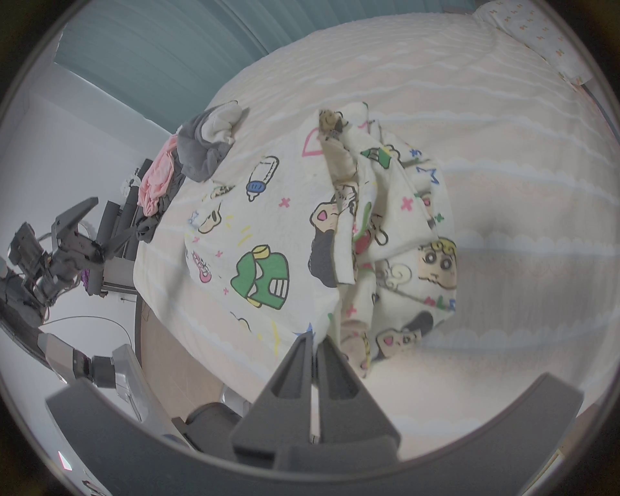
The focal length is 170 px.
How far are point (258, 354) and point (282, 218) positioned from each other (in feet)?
0.482

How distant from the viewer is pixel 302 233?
97 mm

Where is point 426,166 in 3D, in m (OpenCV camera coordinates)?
(0.105, -0.073, 0.123)

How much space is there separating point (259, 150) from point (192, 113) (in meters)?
2.115

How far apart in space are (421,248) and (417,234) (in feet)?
0.110

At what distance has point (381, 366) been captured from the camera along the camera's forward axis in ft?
0.347

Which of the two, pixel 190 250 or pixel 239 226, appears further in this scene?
pixel 190 250

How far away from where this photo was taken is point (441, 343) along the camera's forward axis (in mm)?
92

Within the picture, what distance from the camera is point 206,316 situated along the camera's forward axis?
20.8 cm

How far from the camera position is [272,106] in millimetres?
296

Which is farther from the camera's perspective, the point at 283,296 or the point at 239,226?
the point at 239,226

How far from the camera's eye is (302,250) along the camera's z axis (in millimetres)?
95

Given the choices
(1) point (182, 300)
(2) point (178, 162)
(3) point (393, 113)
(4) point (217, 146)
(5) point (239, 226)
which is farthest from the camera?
(2) point (178, 162)

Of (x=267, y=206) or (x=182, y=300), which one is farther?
(x=182, y=300)

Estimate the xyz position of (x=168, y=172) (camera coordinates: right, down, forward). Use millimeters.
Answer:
(-448, -240, 402)

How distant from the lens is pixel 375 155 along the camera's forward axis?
0.334 ft

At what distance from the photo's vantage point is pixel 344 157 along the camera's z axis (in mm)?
101

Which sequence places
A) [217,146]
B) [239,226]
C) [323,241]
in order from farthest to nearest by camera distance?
[217,146] > [239,226] > [323,241]

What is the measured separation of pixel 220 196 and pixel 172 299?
0.870 ft

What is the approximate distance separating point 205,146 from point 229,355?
1.374 ft

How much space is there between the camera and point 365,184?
9.2cm

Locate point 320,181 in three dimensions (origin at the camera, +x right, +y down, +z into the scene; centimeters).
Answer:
(0.6, -3.8, 9.1)

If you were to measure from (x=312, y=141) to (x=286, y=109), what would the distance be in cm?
26.5
